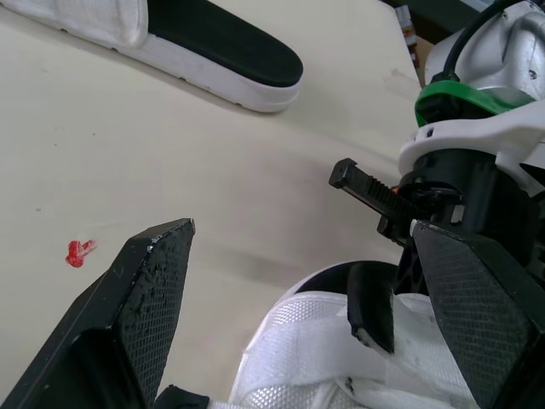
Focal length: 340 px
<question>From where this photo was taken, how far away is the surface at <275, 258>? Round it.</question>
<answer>0.19 m.</answer>
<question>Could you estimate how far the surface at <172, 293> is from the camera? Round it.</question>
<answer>0.08 m.</answer>
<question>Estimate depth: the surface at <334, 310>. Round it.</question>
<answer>0.13 m.</answer>
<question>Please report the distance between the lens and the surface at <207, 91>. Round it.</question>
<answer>0.25 m.</answer>
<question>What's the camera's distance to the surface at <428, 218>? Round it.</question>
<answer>0.16 m.</answer>
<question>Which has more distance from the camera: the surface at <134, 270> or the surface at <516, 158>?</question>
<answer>The surface at <516, 158>.</answer>
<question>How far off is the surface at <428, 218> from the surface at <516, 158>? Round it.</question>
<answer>0.05 m.</answer>
